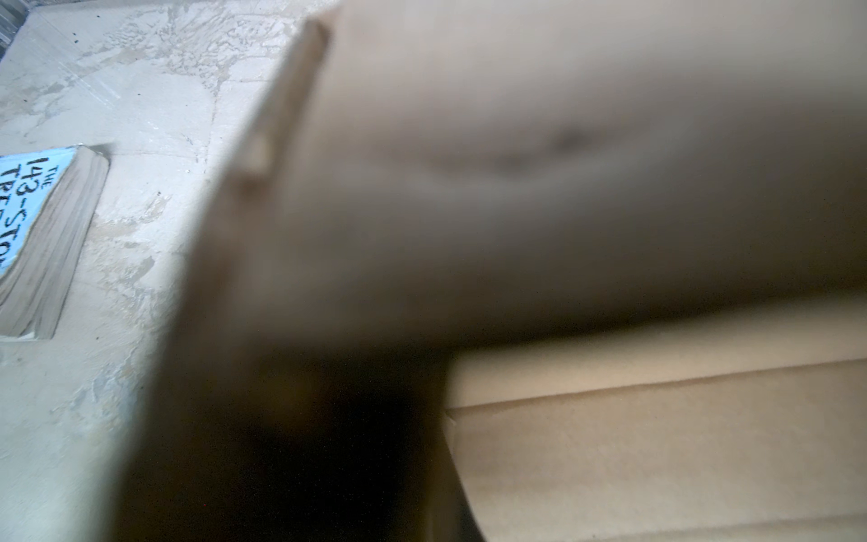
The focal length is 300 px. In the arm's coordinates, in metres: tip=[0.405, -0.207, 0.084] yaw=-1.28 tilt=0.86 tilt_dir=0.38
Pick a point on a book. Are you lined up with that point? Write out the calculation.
Book: at (58, 209)
Where the gripper would land, going straight down: (425, 419)
Gap right in the picture ≈ -0.245 m
Gap up in the picture ≈ 0.120 m
Picture right, in the arm's axes = (cos(yaw), sin(yaw)) = (cos(-1.28), sin(-1.28)) = (0.287, -0.958)
Picture up, in the arm's axes = (-sin(yaw), cos(yaw)) = (0.958, 0.287)
Move = gap right × picture right + gap up × picture up = -0.245 × (0.287, -0.958) + 0.120 × (0.958, 0.287) = (0.045, 0.269) m
Target = tip + move = (0.405, -0.207) + (0.045, 0.269) = (0.450, 0.062) m
Length of the move = √(0.045² + 0.269²) = 0.273 m
Lined up (within 0.02 m)? 0.273 ≥ 0.02, so no
